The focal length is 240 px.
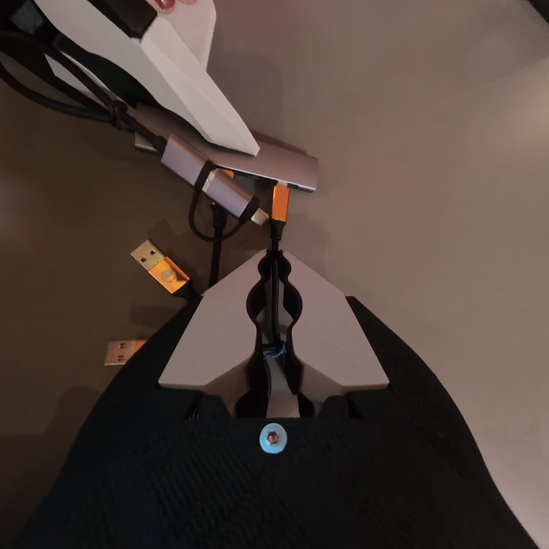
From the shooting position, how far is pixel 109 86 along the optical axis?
4.75 inches

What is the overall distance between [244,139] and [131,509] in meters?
0.142

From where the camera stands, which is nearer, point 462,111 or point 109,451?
point 109,451

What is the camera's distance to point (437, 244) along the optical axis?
0.595ft

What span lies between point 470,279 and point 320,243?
4.94 inches

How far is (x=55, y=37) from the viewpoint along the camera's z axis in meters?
0.113

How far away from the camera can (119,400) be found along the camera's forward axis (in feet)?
0.202

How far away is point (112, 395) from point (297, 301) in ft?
0.213

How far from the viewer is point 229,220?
0.156 m

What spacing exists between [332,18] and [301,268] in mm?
189

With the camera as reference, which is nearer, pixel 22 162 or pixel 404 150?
pixel 22 162

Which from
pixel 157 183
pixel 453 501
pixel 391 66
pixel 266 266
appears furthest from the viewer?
pixel 391 66

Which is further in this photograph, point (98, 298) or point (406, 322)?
point (406, 322)

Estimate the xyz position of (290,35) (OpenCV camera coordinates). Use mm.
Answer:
(12, -164, 163)

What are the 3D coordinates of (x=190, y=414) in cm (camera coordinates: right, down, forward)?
(-2.1, 3.4, 5.9)

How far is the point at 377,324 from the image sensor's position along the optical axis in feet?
0.273

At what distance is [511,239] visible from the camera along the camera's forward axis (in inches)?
7.59

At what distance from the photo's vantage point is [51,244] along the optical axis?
0.137 meters

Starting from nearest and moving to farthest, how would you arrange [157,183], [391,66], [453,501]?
[453,501] → [157,183] → [391,66]

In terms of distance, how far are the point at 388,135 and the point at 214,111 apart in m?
0.131

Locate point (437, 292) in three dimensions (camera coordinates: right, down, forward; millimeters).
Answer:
(124, 14, 181)

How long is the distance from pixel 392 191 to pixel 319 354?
15.2 cm

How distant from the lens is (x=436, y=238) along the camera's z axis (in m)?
0.181
